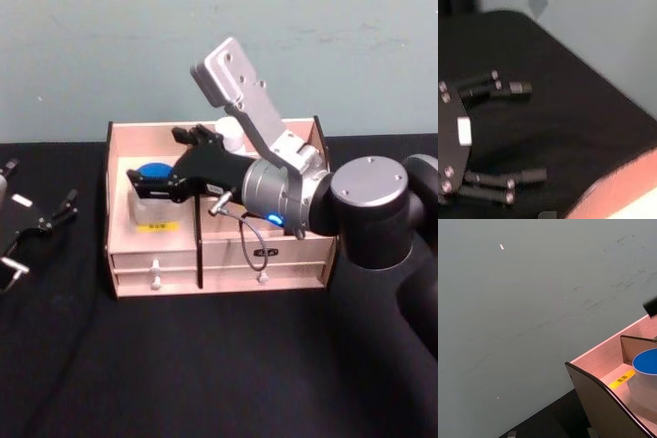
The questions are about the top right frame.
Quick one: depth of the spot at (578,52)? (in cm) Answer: I'd estimate 65.1 centimeters.
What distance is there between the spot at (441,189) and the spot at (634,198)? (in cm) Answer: Just about 14.4 centimeters.
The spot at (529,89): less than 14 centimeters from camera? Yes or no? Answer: no
